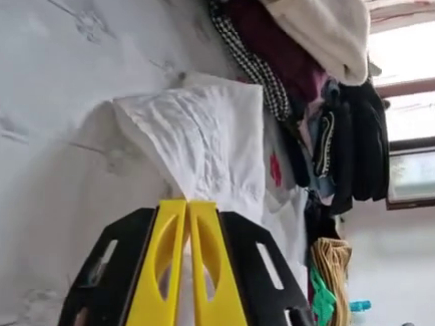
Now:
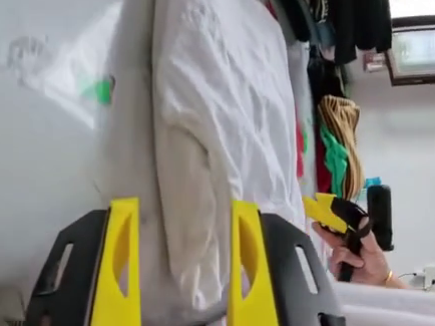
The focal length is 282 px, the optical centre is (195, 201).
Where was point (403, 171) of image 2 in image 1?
[395, 295]
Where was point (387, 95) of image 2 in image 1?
[381, 219]
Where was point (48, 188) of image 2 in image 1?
out of view
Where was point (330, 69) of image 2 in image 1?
[326, 213]
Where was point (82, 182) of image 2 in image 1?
out of view
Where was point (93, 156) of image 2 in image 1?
out of view
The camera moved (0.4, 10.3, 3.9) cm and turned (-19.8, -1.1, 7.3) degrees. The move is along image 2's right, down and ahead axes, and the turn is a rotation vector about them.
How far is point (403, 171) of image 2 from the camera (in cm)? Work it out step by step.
In image 1: (395, 295)
Lens distortion: too large to triangulate
Depth by eye ≈ 176.8 cm
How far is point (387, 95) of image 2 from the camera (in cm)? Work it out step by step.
In image 1: (381, 219)
Lens distortion: too large to triangulate
Depth by eye ≈ 185.6 cm
